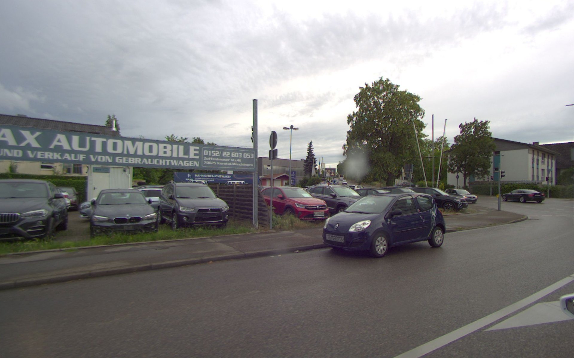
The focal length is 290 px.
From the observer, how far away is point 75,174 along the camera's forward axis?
25.9 metres

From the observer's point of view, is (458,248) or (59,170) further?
(59,170)

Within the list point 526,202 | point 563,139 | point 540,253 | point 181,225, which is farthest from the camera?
point 563,139

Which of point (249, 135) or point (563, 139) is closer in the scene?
point (249, 135)

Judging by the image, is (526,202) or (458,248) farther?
(526,202)

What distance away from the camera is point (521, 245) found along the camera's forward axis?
307 inches

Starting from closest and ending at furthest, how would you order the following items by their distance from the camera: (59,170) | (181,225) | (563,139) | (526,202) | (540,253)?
(540,253) → (181,225) → (526,202) → (59,170) → (563,139)

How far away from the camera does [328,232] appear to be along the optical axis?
720 centimetres

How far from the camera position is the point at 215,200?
1009 centimetres

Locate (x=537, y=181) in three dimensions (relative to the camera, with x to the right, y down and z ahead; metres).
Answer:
(38.74, 0.10, 46.00)

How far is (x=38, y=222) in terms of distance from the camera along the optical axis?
7.36m

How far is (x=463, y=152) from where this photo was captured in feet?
165

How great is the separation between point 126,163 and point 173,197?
2248 mm

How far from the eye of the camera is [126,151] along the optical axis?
8.26m

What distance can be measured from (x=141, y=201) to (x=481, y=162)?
53.1 m

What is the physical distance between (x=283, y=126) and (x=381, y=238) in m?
29.3

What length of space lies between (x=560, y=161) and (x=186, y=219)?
269 feet

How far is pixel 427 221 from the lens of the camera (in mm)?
7819

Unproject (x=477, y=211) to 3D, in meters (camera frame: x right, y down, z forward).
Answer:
(11.65, 1.81, 18.17)

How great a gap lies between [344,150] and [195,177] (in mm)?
24316

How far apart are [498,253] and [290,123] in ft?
92.6

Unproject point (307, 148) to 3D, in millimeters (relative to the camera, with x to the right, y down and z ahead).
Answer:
(4780, -8199, 77241)

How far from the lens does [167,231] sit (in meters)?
8.58
